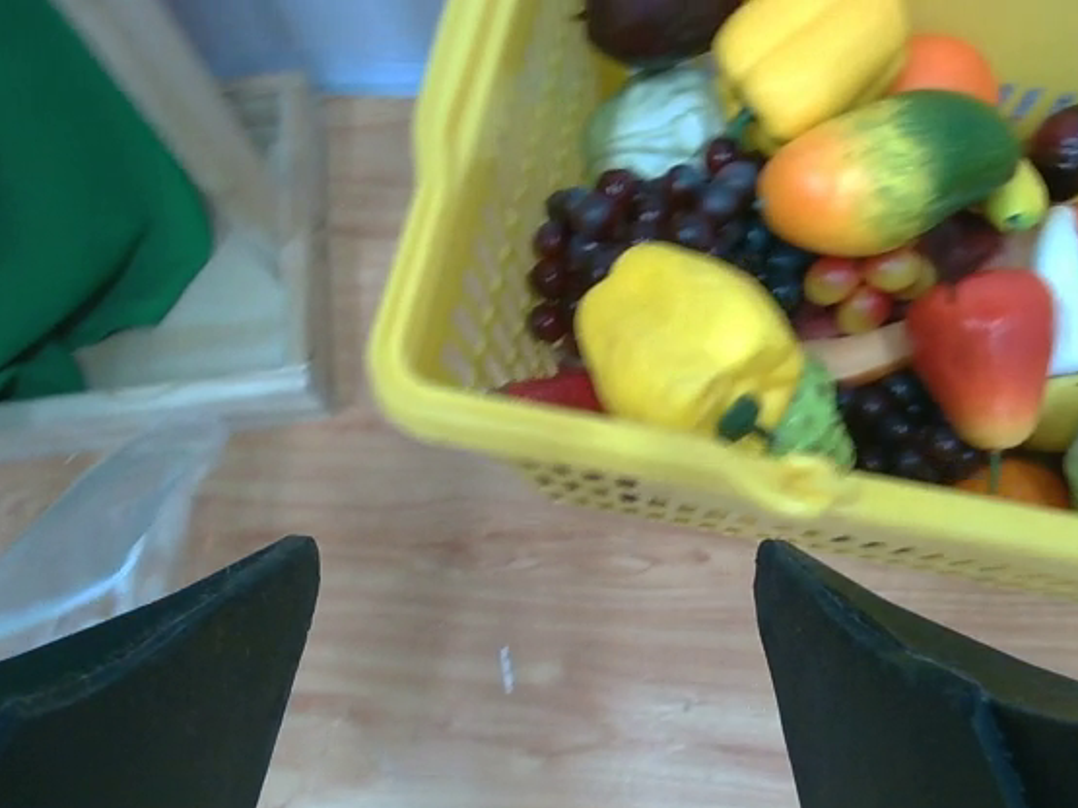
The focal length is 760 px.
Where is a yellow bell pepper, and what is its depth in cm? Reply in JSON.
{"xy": [801, 61], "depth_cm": 33.2}
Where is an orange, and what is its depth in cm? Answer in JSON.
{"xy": [944, 61], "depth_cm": 35.8}
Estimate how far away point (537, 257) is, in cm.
37.4
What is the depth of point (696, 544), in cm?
46.7
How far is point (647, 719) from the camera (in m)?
0.44
